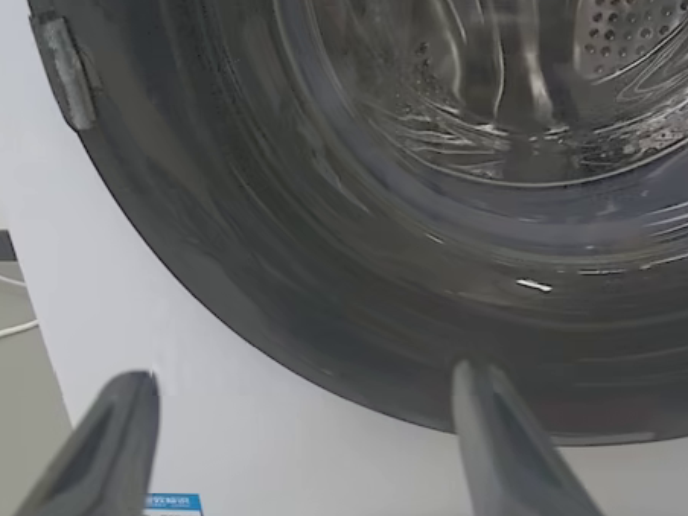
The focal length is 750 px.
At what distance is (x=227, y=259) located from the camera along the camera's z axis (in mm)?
367

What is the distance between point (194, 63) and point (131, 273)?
135 mm

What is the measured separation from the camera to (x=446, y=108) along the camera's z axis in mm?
403

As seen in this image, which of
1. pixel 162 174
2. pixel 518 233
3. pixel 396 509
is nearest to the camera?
pixel 162 174

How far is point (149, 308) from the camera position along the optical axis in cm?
42.6

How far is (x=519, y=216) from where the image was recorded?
0.418 meters

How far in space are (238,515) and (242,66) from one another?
32.0 cm

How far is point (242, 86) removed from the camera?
34.4 centimetres

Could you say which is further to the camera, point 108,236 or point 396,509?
point 396,509

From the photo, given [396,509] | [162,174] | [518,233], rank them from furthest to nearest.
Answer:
1. [396,509]
2. [518,233]
3. [162,174]

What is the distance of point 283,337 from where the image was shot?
38.7 centimetres

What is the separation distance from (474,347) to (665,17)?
0.192 metres

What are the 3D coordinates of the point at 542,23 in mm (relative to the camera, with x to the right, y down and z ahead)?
(100, -118, 389)

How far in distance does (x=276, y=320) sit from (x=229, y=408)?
10.8cm

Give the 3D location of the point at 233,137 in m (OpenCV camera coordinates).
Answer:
(-0.051, -0.054, 0.347)

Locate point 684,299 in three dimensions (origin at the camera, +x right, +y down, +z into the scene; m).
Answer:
(0.172, 0.021, 0.375)

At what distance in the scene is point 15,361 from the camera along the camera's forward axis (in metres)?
0.907

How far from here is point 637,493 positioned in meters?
0.486

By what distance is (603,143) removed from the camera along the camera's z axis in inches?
16.27

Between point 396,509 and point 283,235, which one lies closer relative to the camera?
point 283,235

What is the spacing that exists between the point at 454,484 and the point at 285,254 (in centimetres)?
22.0

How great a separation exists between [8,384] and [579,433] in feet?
2.312

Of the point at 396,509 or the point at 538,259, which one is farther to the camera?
the point at 396,509
